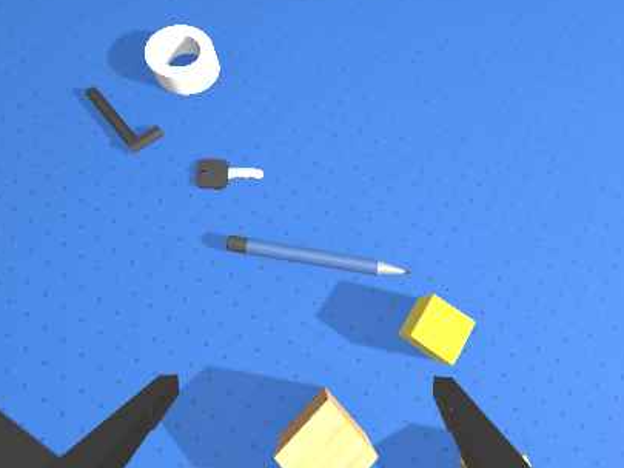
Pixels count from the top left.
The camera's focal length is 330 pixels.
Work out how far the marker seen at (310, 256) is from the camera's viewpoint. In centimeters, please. Around 22.9 centimeters.
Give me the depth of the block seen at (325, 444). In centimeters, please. Around 17.5 centimeters.
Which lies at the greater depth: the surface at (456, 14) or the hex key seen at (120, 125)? The surface at (456, 14).
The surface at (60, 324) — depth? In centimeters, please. Around 22.7 centimeters.
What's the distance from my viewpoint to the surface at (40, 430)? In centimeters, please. Around 21.1 centimeters.
